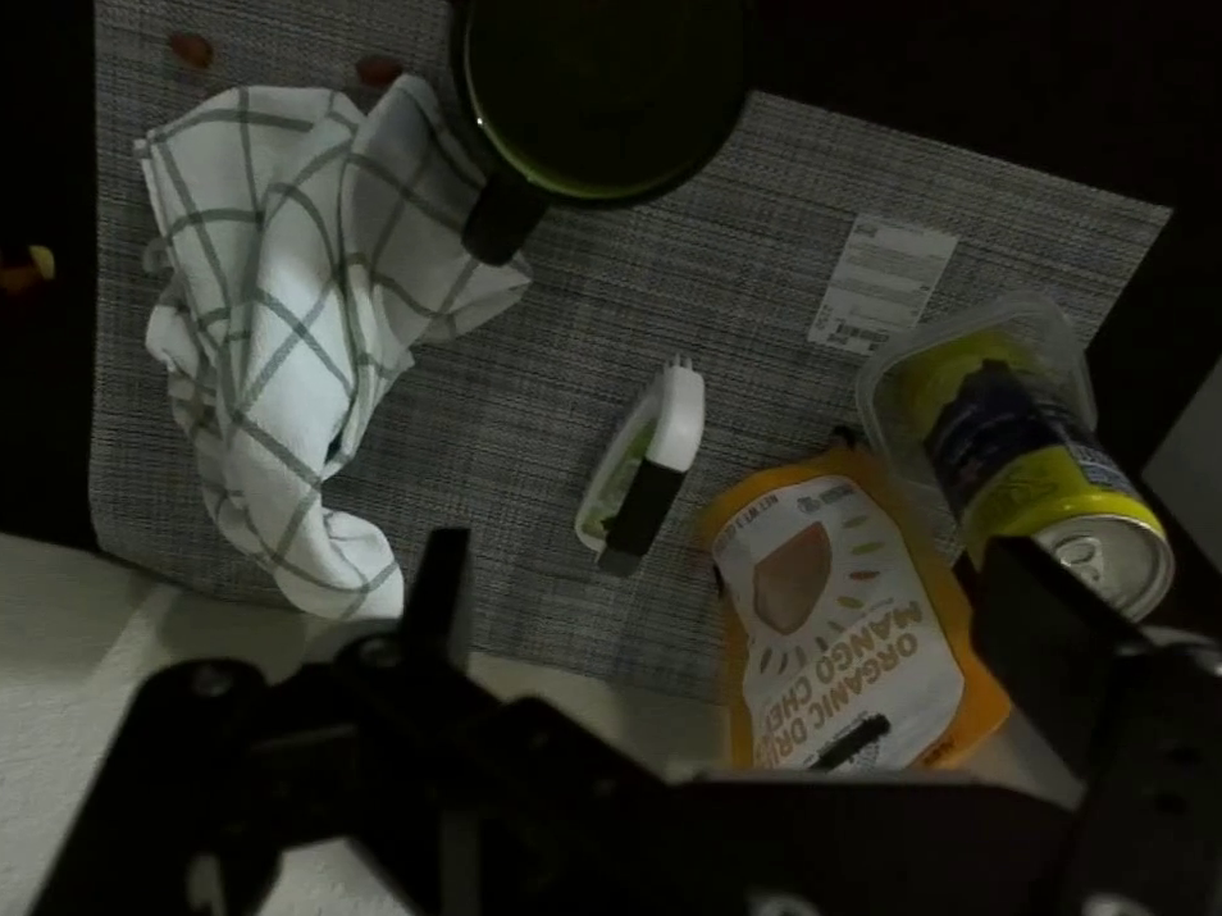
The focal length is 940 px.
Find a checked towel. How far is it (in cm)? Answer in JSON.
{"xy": [313, 196], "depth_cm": 34.6}
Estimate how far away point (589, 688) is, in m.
0.555
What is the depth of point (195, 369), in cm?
36.3
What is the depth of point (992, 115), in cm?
37.6
